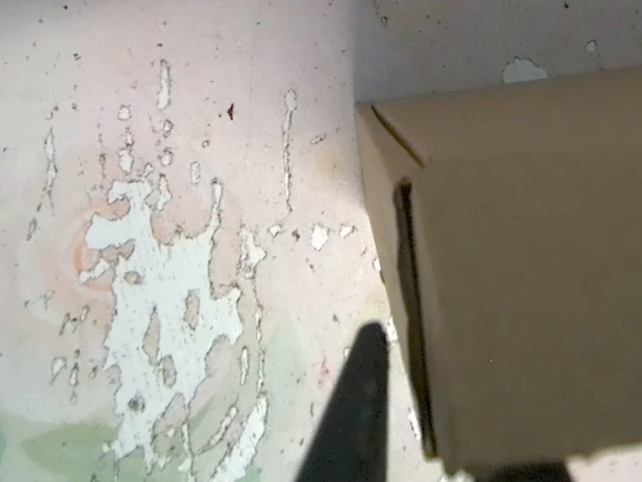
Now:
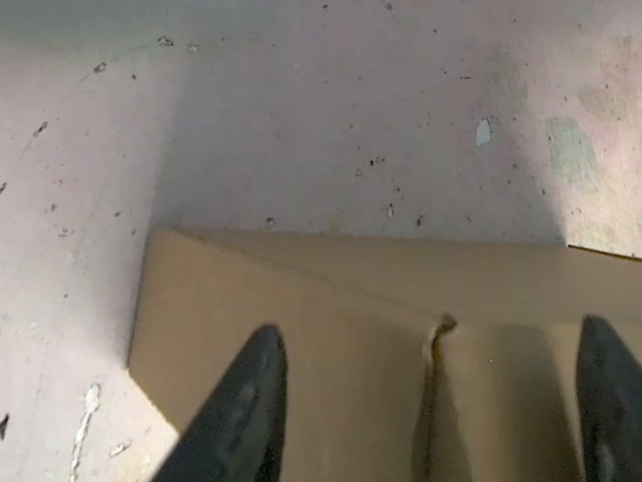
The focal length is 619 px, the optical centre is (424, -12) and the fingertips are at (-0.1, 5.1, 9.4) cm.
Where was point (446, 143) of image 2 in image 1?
out of view
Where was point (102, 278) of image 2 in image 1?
[283, 11]
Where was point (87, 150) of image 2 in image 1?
out of view
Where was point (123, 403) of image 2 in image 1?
[314, 106]
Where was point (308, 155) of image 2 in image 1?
out of view
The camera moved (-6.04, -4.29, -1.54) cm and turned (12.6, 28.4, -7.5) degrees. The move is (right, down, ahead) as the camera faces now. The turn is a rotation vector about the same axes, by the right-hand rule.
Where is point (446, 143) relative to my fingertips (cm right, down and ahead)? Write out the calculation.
In image 1: out of view, so can't triangulate
Estimated depth ≈ 27.9 cm
Right of the camera ≈ 1.0 cm
Down from the camera ≈ 6.5 cm
From the fingertips = (right, down, depth) - fingertips = (1.0, 6.5, 27.9) - (-0.1, 5.1, 9.4) = (1.1, 1.4, 18.5) cm
Between the fingers? no
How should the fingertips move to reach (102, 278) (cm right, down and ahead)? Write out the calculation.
In image 1: (283, 11)
Lens distortion: small
Without the rotation = (283, 11) rotated by (-12.6, -28.4, 7.5) degrees = (-147, 132)
Parallax in x = -147 - 102 = -249 px
Pixels from centre = -147 - 424 = -571 px
Depth = (focal length · move right - pixels from centre · move ahead) / parallax = (619 · (-6.04) - (-571) · (-1.54)) / (-249) = (-3738.76 - 879.34) / (-249) = -4618.1 / (-249) = 18.5 cm
Right of the camera ≈ -9.6 cm
Down from the camera ≈ 8.0 cm
From the fingertips = (right, down, depth) - fingertips = (-9.6, 8.0, 18.5) - (-0.1, 5.1, 9.4) = (-9.5, 2.9, 9.1) cm
Between the fingers? no
